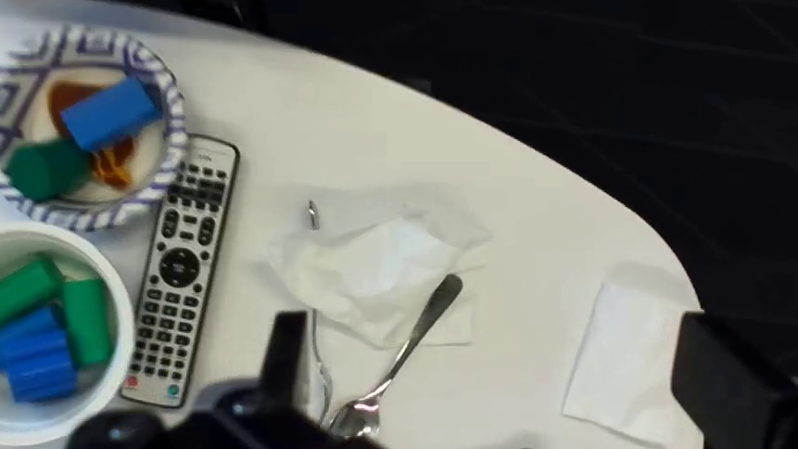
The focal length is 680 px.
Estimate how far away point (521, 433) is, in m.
0.546
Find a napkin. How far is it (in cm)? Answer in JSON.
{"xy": [618, 391], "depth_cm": 55.0}
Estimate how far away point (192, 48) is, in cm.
53.1
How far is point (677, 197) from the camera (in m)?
1.316
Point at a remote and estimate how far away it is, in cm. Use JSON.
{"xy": [190, 222], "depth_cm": 51.0}
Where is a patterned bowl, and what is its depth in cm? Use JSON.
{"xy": [79, 57], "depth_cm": 50.8}
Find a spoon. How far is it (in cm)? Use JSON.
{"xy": [354, 421], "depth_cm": 52.5}
